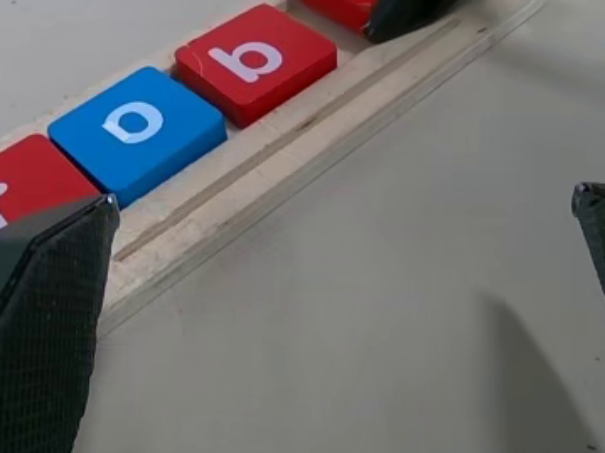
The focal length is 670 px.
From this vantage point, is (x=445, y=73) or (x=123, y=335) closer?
(x=123, y=335)

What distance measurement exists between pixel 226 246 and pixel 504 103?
2.95 inches

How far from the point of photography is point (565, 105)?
156 mm

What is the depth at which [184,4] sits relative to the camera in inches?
7.67

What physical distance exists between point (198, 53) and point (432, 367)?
0.094 m

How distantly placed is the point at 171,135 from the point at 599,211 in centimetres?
8.9

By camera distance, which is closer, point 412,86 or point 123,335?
point 123,335

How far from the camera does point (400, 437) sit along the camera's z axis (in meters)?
0.111

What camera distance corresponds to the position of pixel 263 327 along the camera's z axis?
0.125 metres

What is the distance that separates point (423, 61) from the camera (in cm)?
16.5

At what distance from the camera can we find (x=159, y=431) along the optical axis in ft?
0.374

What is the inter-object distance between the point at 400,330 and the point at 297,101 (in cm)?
6.1

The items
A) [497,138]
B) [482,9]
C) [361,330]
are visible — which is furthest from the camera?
[482,9]

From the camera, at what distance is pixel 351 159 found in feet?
0.494

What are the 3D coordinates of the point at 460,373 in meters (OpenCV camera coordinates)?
(0.027, 0.025, 0.116)

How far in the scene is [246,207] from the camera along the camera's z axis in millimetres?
140

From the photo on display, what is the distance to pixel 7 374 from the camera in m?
0.067

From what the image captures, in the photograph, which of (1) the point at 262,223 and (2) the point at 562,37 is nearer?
(1) the point at 262,223

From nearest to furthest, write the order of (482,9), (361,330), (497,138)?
(361,330)
(497,138)
(482,9)

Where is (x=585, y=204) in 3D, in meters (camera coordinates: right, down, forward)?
(0.042, -0.003, 0.100)

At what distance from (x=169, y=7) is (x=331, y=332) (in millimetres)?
120

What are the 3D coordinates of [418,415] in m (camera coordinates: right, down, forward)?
(0.019, 0.031, 0.112)
